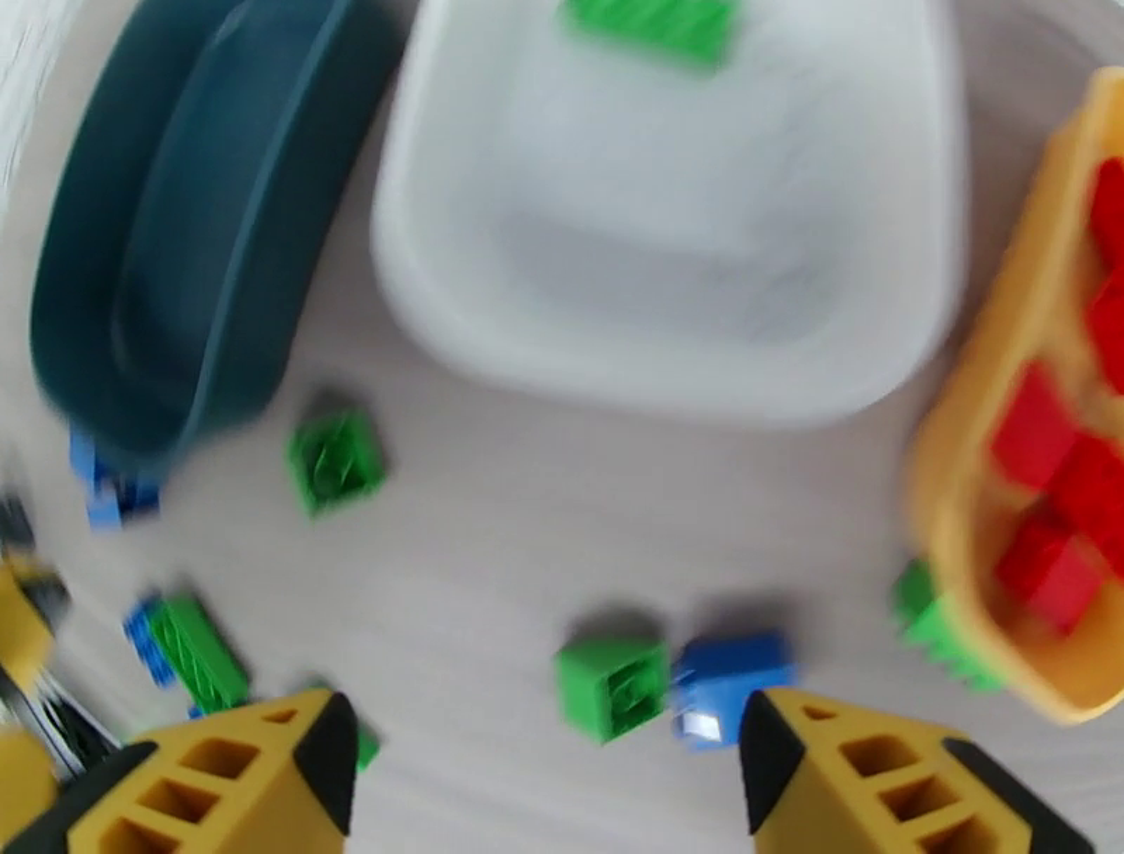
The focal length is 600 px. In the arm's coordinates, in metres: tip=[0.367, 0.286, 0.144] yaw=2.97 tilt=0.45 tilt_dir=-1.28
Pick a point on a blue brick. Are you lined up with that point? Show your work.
Blue brick: at (731, 686)
Where the gripper would land: (638, 538)
Offset right in the picture ≈ 0.036 m
Offset up in the picture ≈ -0.045 m
Picture right, in the arm's axes = (cos(yaw), sin(yaw)) = (cos(2.97), sin(2.97)) = (-0.985, 0.171)
Picture up, in the arm's axes = (-sin(yaw), cos(yaw)) = (-0.171, -0.985)
Move = offset right · picture right + offset up · picture up = 0.036 · (-0.985, 0.171) + (-0.045) · (-0.171, -0.985) = (-0.028, 0.050) m
New position = tip + move = (0.367, 0.286) + (-0.028, 0.050) = (0.339, 0.336) m
Length of the move = √((-0.028)² + 0.050²) = 0.057 m
Lined up (within 0.02 m)? 0.057 ≥ 0.02, so no
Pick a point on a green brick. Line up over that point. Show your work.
Green brick: at (611, 686)
Where the gripper would land: (638, 538)
Offset right in the picture ≈ -0.007 m
Offset up in the picture ≈ -0.054 m
Picture right, in the arm's axes = (cos(yaw), sin(yaw)) = (cos(2.97), sin(2.97)) = (-0.985, 0.171)
Picture up, in the arm's axes = (-sin(yaw), cos(yaw)) = (-0.171, -0.985)
Move = offset right · picture right + offset up · picture up = -0.007 · (-0.985, 0.171) + (-0.054) · (-0.171, -0.985) = (0.016, 0.052) m
New position = tip + move = (0.367, 0.286) + (0.016, 0.052) = (0.383, 0.338) m
Length of the move = √(0.016² + 0.052²) = 0.054 m
Lined up before moving (within 0.02 m)? 0.054 ≥ 0.02, so no
